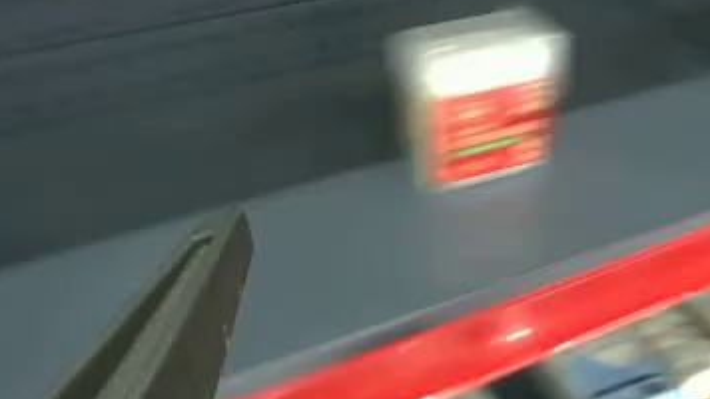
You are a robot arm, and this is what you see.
* **camera-to-point (557,326) distance:** 14.1 in
* **camera-to-point (673,44) distance:** 21.0 in
* **camera-to-point (158,12) distance:** 20.9 in
* **camera-to-point (679,176) distance:** 15.4 in
* **camera-to-point (597,48) distance:** 21.6 in
* **camera-to-point (599,4) distance:** 24.5 in
* **depth to point (509,178):** 16.8 in
